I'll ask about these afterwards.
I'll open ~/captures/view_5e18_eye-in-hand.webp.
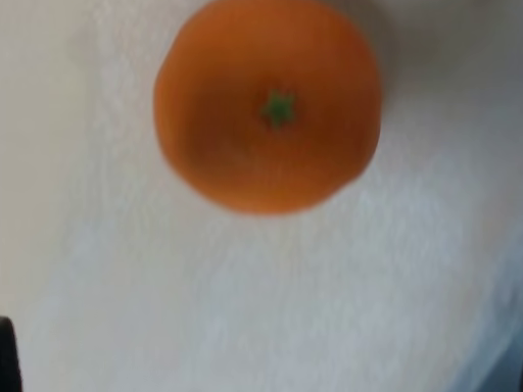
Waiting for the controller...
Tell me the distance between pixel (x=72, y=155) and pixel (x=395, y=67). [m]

Approximately 0.115 m.

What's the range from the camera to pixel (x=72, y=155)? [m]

Approximately 0.214 m.

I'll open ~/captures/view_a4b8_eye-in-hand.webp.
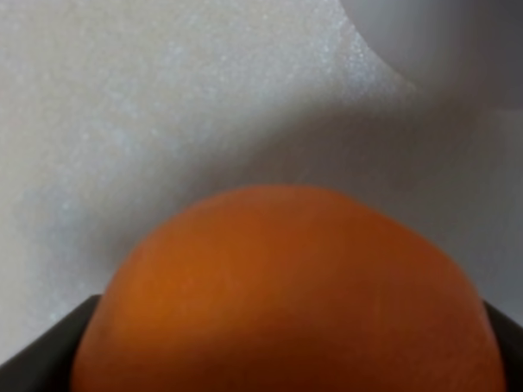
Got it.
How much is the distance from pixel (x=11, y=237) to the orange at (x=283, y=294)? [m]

Approximately 0.099 m.

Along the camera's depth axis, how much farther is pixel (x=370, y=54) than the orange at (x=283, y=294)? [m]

Approximately 0.074 m.

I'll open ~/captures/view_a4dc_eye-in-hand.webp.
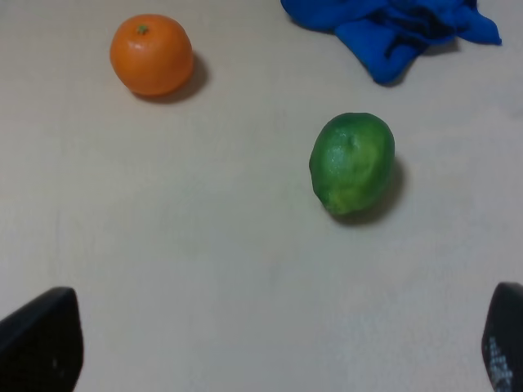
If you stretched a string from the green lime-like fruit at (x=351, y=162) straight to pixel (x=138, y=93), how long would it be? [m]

Approximately 0.232 m.

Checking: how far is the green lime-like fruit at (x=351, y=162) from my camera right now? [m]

Approximately 0.361 m.

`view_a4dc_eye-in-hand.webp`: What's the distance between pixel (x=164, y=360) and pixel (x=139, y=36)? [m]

Approximately 0.271 m.

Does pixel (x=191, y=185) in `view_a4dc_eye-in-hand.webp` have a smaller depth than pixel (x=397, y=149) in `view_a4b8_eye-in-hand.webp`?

No.

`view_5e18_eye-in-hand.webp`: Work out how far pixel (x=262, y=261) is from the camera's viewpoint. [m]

Approximately 0.226 m.

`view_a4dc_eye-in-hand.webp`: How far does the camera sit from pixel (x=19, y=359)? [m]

Approximately 0.094 m.

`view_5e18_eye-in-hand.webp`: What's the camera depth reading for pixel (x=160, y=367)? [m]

Approximately 0.229 m.

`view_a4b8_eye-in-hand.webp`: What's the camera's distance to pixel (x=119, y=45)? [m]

Approximately 0.140 m.

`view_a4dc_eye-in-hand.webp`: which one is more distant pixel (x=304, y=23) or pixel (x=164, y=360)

Pixel (x=304, y=23).

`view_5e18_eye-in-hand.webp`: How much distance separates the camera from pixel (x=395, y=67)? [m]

Approximately 0.213 m.

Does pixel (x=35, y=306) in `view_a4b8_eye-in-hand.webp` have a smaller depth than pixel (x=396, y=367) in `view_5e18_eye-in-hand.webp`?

Yes.

